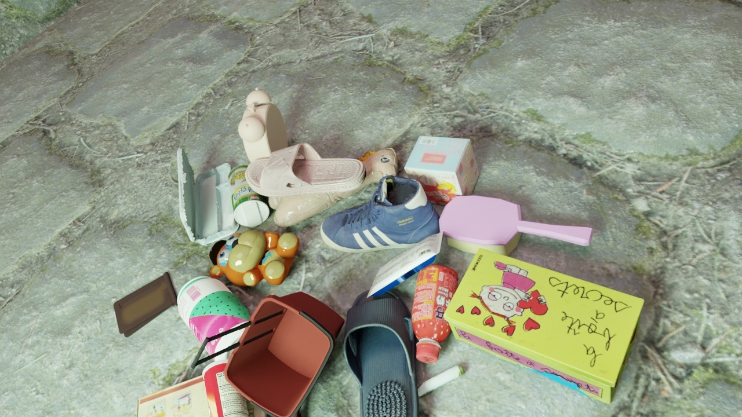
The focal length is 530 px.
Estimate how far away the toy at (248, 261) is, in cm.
94.1
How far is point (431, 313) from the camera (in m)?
0.735
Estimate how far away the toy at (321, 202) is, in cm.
102.2
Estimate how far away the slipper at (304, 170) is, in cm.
96.6
